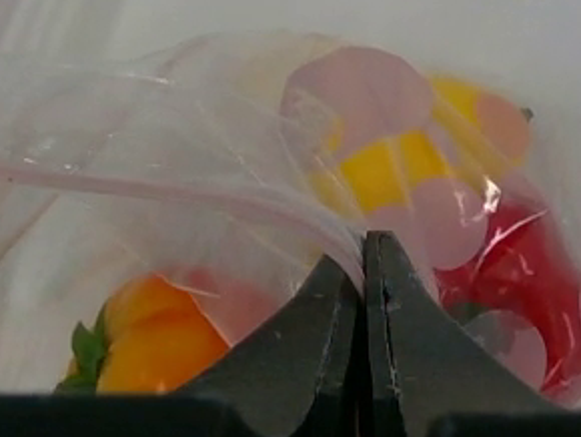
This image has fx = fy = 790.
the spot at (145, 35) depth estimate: 14 in
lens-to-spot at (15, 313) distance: 13 in
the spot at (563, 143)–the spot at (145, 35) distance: 7 in
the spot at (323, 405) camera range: 3 in
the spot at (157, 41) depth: 14 in
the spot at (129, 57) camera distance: 14 in
